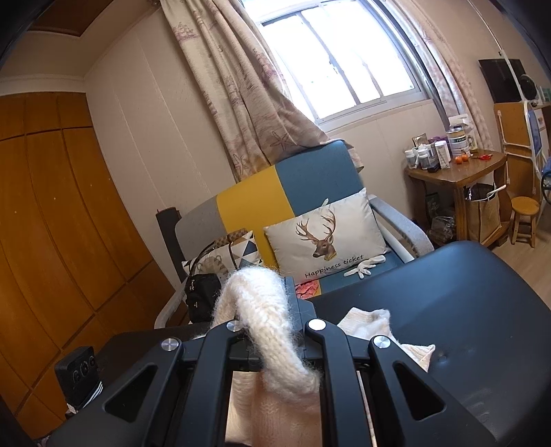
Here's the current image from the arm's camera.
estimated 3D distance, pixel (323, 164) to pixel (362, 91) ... 69 centimetres
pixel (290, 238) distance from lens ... 94 centimetres
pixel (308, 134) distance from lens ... 94 centimetres
